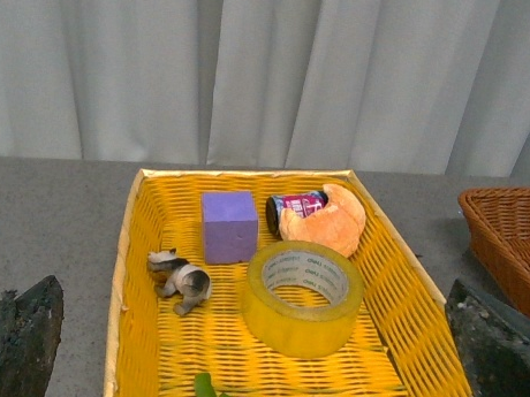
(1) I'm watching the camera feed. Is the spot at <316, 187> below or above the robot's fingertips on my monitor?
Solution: Above.
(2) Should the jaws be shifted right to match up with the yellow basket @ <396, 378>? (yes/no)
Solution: Yes.
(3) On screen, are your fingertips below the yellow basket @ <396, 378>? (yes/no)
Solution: No.
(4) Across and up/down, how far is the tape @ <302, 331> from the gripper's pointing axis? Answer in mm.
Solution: Right by 72 millimeters, down by 224 millimeters.
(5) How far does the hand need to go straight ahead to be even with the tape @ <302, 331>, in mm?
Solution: Around 212 millimeters.
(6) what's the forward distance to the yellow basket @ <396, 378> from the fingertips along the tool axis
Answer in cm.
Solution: Around 19 centimeters.
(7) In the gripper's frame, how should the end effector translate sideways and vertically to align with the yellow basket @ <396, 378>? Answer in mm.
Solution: Right by 156 millimeters, down by 262 millimeters.
